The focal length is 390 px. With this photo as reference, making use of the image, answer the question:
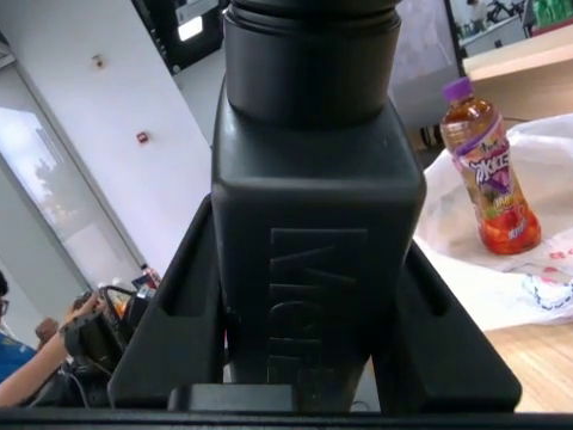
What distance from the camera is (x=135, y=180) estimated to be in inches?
149.25

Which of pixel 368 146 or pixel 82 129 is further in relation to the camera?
pixel 82 129

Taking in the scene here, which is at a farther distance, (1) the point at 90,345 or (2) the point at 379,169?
(1) the point at 90,345

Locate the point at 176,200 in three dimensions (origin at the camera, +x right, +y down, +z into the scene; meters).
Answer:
(-1.119, -0.145, 3.895)

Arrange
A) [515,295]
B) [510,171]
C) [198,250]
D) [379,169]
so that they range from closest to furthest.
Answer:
[379,169] → [198,250] → [515,295] → [510,171]

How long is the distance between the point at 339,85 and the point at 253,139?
1.7 cm

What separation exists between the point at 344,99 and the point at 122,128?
13.295 feet

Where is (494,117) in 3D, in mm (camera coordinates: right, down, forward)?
(234, -110, 457)

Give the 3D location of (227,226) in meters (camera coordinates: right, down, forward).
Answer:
(-0.010, 0.002, 0.064)

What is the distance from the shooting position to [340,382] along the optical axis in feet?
0.326

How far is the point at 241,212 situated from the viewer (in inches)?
2.43

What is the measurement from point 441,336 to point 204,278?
0.167 feet

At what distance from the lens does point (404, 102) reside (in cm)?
90.5

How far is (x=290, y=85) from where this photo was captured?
64mm

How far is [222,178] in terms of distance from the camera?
6.1cm

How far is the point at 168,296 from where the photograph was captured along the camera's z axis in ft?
0.274

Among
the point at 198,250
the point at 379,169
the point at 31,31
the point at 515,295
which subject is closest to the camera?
the point at 379,169

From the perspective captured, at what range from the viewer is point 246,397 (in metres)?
0.060

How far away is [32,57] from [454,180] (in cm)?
402.4

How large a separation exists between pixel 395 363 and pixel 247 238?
4.1 cm

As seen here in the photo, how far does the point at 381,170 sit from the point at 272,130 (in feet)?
0.065

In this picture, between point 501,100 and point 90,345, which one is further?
point 501,100

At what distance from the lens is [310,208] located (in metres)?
0.062
